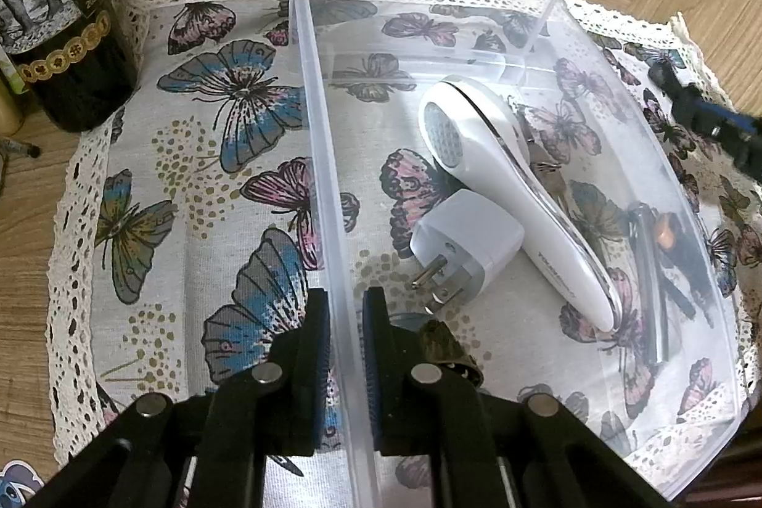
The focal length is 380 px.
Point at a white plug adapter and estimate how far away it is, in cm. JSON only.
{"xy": [462, 244], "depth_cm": 13.4}
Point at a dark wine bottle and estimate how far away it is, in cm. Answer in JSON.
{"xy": [44, 36], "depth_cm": 12.9}
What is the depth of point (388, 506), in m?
0.116
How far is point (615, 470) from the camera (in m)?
0.042
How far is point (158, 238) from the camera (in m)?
0.159
